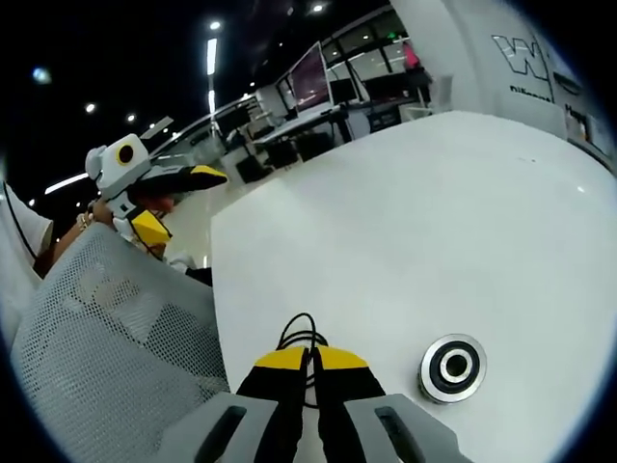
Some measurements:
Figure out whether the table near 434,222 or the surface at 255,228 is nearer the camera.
The table near 434,222
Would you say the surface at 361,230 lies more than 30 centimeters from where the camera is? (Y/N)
N
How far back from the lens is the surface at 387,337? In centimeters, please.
12.4 centimeters
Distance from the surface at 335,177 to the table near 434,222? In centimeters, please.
22.1 centimeters
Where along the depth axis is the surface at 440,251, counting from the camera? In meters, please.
0.160 meters
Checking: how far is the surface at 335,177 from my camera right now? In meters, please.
0.366 meters
